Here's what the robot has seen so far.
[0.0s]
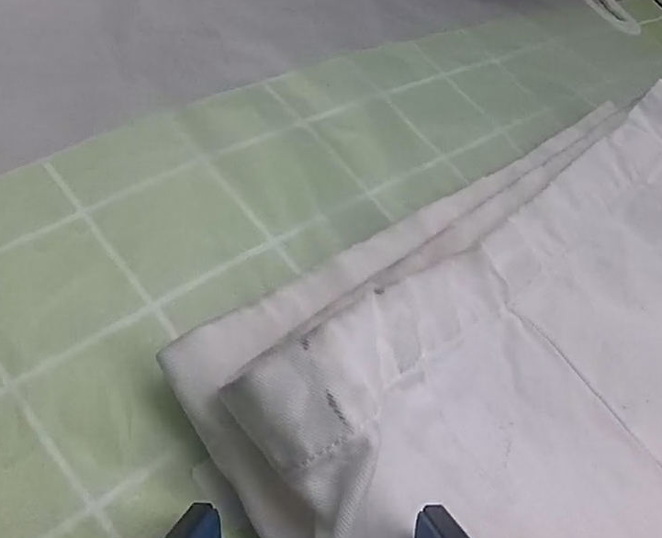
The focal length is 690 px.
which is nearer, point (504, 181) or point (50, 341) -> Point (50, 341).
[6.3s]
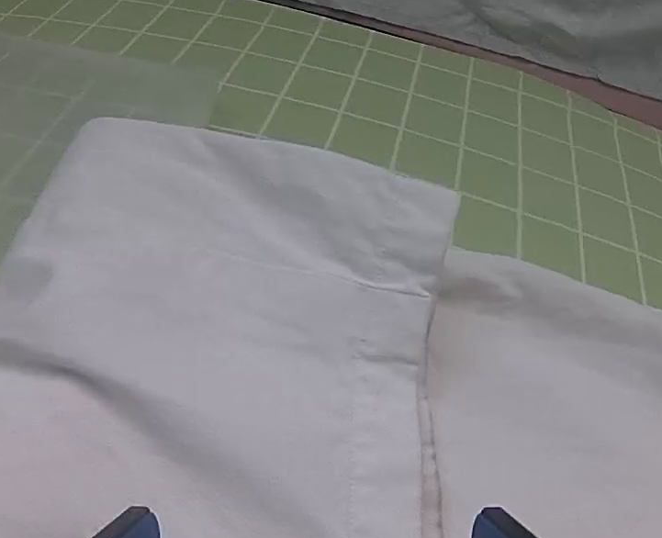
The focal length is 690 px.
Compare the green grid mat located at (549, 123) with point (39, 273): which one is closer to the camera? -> Point (39, 273).
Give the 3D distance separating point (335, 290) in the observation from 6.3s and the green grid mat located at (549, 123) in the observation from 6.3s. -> 27.2 cm.
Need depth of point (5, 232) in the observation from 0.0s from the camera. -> 19.0 cm.
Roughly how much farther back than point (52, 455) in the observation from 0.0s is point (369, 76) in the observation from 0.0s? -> 13.8 cm.
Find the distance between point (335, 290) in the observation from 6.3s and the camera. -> 26.7 cm.
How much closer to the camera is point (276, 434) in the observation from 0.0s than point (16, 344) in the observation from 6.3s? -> 6.7 cm.
